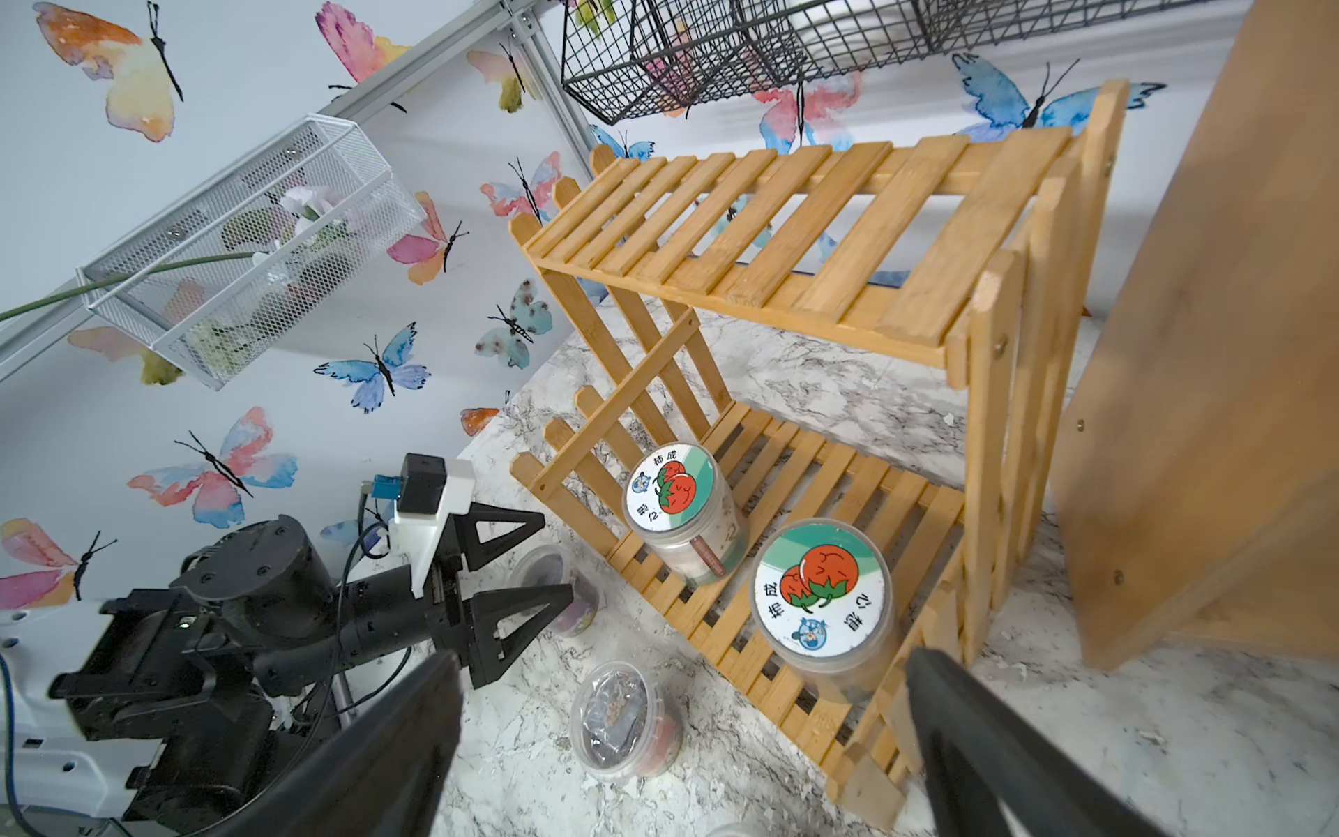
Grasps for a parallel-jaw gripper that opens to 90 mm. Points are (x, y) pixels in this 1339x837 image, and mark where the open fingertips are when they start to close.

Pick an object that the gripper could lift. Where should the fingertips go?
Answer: [[946, 292], [1060, 320]]

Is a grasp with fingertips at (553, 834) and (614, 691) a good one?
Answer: No

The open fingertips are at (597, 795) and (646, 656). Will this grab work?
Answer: Yes

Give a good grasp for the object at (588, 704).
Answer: [[608, 801], [653, 660]]

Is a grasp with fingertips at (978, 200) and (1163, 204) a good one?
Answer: Yes

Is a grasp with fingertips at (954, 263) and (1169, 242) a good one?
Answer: No

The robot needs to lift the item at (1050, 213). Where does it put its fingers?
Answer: [[1007, 199], [1107, 236]]

